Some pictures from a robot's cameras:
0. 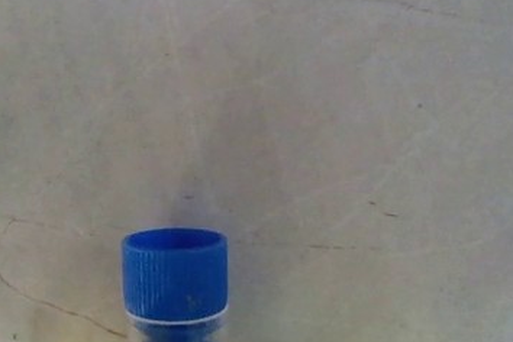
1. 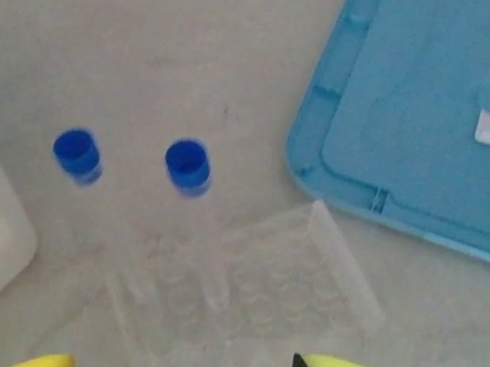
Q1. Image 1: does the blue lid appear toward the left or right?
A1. Right

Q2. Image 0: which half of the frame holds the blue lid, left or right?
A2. Left

